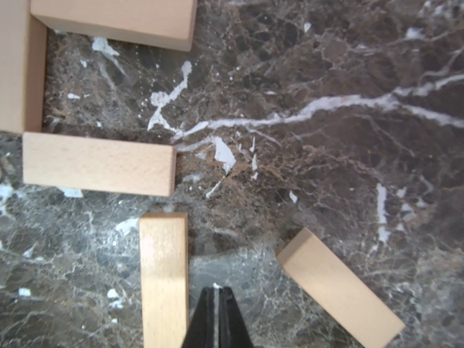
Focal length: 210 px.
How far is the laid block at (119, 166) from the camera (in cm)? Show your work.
Physical size ≈ 9.1 cm
Opposite edges: (22, 157), (174, 172)
Size in pixels = √((174 − 22)² + (172 − 157)²) = 153 px
Depth = focal length × physical size / size in pixels = 210 × 9.1 / 153 = 12.5 cm
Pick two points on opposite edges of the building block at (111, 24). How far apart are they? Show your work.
Physical size ≈ 8.9 cm
Opposite edges: (45, 24), (193, 24)
Size in pixels = 193 − 45 = 148 px
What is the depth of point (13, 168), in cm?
14.0
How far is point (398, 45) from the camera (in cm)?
13.0
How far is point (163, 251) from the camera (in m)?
0.13
